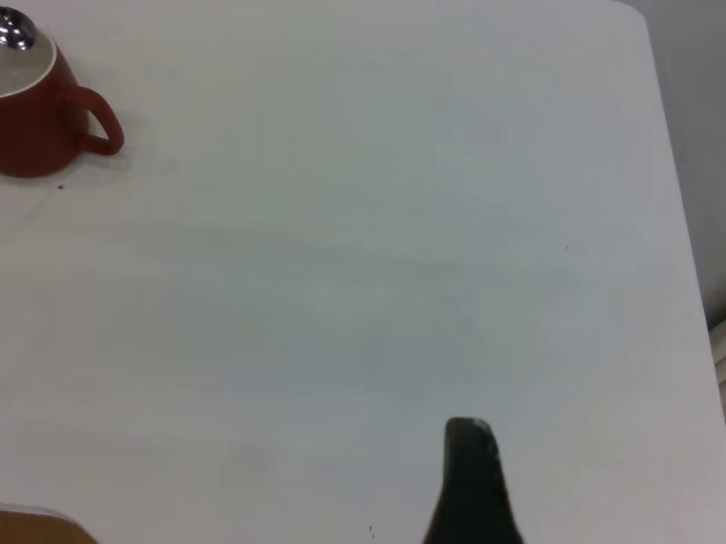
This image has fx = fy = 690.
> Quick one: depth of the point at (119, 162)?
About 0.569m.
> What's the z-distance of the cup at pixel (34, 119) from the camera?
It's about 0.502m away.
> Which is closer to where the photo was taken from, the point at (697, 154) or the point at (312, 322)?
It looks like the point at (312, 322) is nearer.
